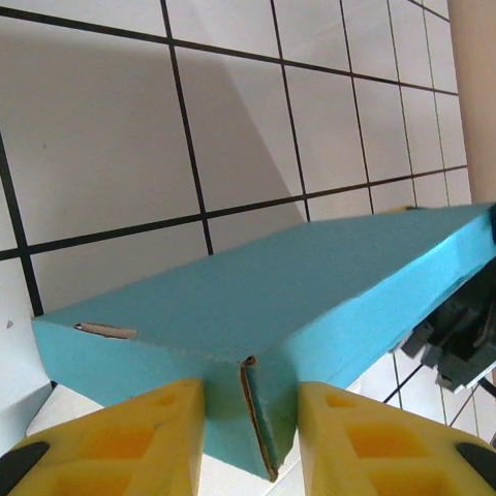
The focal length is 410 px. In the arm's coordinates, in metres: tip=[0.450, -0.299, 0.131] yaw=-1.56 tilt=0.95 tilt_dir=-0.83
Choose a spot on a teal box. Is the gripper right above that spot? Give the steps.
Teal box: at (328, 279)
Going straight down, the gripper lands at: (249, 399)
Gap right in the picture ≈ 0.049 m
Gap up in the picture ≈ 0.029 m
Picture right, in the arm's axes = (cos(yaw), sin(yaw)) = (cos(-1.56), sin(-1.56)) = (0.011, -1.000)
Picture up, in the arm's axes = (-sin(yaw), cos(yaw)) = (1.000, 0.011)
Move = gap right · picture right + gap up · picture up = 0.049 · (0.011, -1.000) + 0.029 · (1.000, 0.011) = (0.030, -0.049) m
Goal = tip + move = (0.450, -0.299) + (0.030, -0.049) = (0.480, -0.348) m
Distance to move = √(0.030² + (-0.049)²) = 0.057 m
Lined up (within 0.02 m)? 0.057 ≥ 0.02, so no
